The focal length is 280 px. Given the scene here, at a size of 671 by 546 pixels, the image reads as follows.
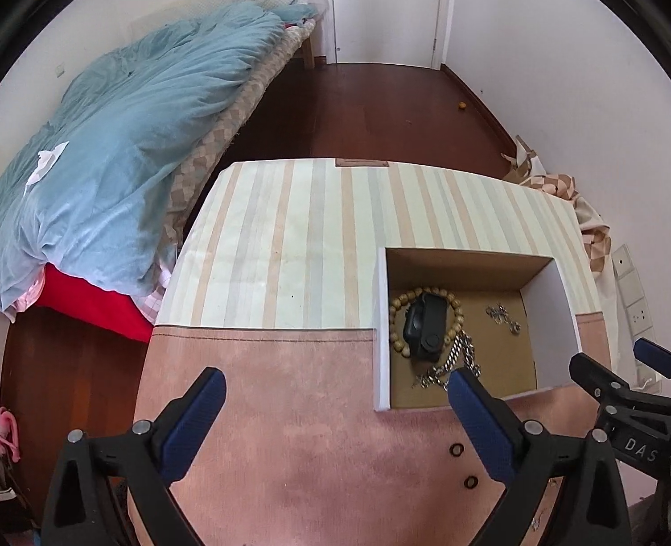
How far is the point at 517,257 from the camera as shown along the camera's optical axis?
20.3cm

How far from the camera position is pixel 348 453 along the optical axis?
7.59 inches

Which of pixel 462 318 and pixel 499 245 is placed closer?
pixel 462 318

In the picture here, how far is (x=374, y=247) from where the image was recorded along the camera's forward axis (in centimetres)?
29.3

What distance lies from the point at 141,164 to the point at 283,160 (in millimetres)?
205

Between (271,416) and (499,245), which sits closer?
(271,416)

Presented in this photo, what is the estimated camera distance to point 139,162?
0.262 metres

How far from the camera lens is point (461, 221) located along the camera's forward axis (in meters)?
0.309

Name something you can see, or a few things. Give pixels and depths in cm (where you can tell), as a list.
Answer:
- wooden bead bracelet (396,330)
- striped cloth (288,236): 30.5 cm
- silver chain (454,352)
- blue duvet (110,156)
- open cardboard box (552,308): 19.8 cm
- black smart band (424,325)

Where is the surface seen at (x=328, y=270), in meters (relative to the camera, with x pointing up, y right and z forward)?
(0.003, -0.007, 0.281)

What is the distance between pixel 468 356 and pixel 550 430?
0.441 feet

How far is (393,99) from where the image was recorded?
4.484 ft

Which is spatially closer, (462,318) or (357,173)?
(462,318)

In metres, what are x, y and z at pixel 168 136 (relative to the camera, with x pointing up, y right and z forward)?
(0.201, -0.239, 0.305)

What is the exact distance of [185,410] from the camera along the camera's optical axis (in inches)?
2.81

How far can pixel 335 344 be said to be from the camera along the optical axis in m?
0.242

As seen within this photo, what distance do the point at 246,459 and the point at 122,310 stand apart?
1.160 feet

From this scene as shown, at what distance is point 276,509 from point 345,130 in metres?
1.348
